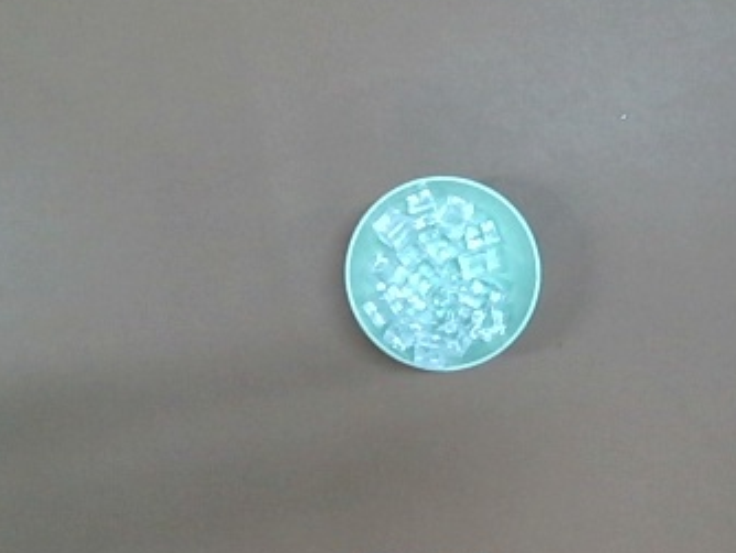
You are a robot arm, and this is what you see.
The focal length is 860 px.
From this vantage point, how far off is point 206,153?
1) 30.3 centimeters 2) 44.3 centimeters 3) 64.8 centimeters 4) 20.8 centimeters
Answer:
3)
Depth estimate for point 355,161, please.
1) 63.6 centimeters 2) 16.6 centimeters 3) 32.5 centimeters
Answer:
1)
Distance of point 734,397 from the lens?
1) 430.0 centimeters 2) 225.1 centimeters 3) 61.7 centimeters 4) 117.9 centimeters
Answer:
3)
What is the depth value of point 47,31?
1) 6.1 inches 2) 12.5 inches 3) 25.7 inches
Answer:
3)
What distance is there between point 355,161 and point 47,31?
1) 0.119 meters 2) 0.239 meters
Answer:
2)
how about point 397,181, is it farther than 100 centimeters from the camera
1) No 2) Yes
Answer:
1)
